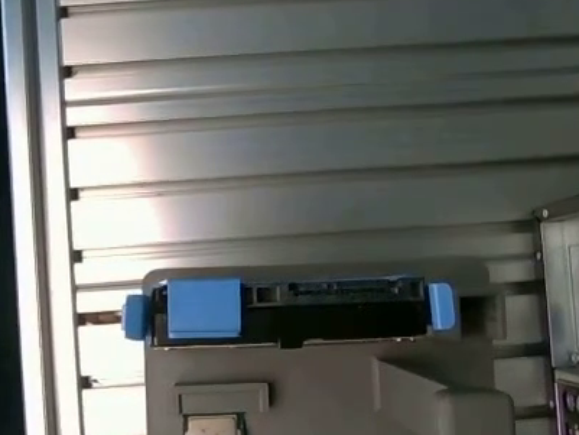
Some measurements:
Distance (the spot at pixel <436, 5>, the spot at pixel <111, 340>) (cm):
30.4
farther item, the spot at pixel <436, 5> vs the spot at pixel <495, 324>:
spot at pixel <436, 5>
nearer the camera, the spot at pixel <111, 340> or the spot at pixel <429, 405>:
spot at pixel <429, 405>
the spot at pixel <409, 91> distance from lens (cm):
38.7
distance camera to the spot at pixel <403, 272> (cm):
36.6
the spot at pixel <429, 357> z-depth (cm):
35.8
